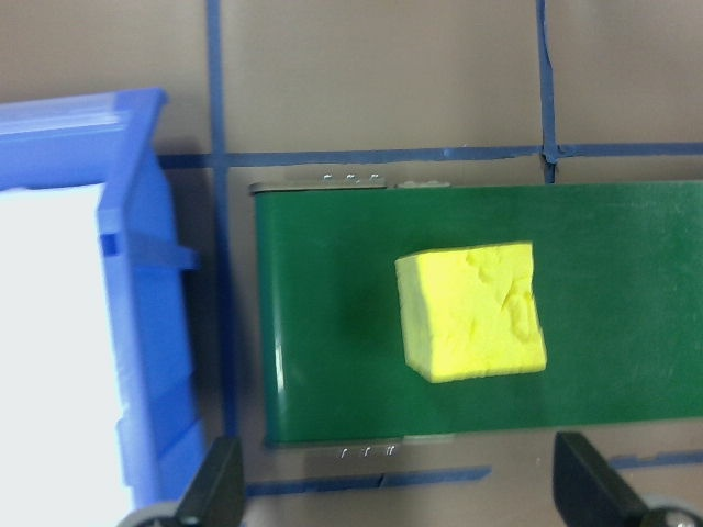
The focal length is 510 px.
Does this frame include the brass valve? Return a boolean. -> False
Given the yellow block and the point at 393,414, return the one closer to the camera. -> Pretty sure it's the yellow block.
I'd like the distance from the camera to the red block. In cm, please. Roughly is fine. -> I can't find the red block in this picture.
